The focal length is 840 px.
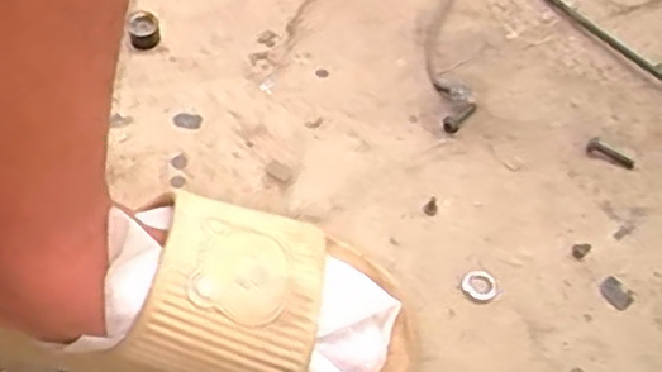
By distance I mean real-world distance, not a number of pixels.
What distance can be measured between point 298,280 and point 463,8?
0.329 m

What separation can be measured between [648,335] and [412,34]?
0.290 m

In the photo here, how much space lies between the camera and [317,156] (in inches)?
23.12

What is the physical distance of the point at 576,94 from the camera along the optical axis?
63.9 cm

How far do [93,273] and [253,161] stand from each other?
7.78 inches

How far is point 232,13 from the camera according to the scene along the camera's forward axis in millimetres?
668

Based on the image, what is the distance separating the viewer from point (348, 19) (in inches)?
26.90

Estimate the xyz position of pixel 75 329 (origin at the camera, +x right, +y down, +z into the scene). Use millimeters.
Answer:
(-129, 73, 423)

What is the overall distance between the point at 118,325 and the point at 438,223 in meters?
0.228

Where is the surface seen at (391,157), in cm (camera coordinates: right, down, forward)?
(4.3, -2.0, 59.2)

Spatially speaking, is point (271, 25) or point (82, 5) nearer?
point (82, 5)

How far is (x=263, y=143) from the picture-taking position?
1.942 ft

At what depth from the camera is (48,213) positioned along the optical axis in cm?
36.1

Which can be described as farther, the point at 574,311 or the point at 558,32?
the point at 558,32

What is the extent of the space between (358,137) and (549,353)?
0.658 ft

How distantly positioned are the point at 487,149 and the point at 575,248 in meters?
0.098

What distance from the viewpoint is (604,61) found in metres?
0.652

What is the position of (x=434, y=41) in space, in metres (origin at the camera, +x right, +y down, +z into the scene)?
(0.082, -0.114, 0.665)

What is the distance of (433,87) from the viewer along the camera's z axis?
63.0 cm

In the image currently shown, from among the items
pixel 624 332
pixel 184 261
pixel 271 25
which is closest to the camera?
pixel 184 261

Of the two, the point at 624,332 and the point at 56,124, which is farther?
the point at 624,332

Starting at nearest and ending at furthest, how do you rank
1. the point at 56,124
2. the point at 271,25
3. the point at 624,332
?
the point at 56,124
the point at 624,332
the point at 271,25

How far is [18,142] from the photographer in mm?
321
